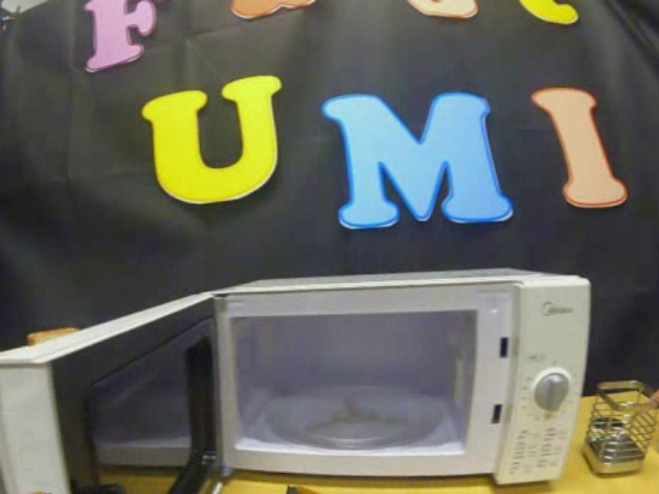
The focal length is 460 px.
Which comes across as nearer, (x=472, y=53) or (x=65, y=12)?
(x=472, y=53)

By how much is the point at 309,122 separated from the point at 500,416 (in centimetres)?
71.3

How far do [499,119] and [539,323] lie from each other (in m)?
0.634

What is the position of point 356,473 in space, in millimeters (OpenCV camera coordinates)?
(44, 262, 432)

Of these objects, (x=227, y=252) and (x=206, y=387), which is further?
(x=227, y=252)

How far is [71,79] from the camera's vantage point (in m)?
0.997

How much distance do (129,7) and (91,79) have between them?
0.284 metres

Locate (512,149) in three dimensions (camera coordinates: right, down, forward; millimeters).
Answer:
(378, -228, 866)

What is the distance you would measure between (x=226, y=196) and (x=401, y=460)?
25.88 inches

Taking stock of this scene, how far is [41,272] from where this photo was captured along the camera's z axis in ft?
2.938

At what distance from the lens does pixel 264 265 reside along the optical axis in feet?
2.838

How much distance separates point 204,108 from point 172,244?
0.350 m

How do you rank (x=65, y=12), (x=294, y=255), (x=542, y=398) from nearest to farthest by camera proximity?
1. (x=542, y=398)
2. (x=294, y=255)
3. (x=65, y=12)

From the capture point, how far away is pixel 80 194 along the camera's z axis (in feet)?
3.050

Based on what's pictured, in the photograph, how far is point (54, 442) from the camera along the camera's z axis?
0.434ft

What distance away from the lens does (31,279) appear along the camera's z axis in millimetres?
888

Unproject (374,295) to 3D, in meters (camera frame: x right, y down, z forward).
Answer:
(0.041, 0.047, 0.410)

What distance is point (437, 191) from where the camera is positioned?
0.856m

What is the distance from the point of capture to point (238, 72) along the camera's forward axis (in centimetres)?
95.4

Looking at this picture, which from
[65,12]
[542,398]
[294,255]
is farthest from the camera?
[65,12]

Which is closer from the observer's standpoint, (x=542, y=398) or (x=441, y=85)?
(x=542, y=398)

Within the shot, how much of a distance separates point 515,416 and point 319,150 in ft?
2.169

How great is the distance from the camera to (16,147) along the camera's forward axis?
3.131 feet
